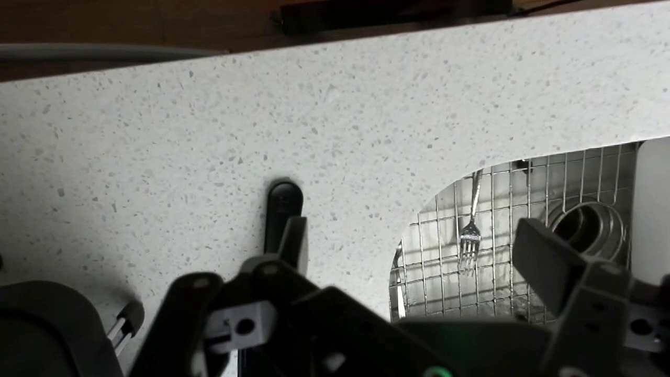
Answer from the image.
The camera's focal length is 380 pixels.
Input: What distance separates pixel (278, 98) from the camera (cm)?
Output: roughly 25.2 cm
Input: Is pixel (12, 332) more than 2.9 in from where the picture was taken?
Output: yes
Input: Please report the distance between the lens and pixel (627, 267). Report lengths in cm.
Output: roughly 58.4 cm
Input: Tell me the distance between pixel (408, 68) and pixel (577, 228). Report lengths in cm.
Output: roughly 50.6 cm
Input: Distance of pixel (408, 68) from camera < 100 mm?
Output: no
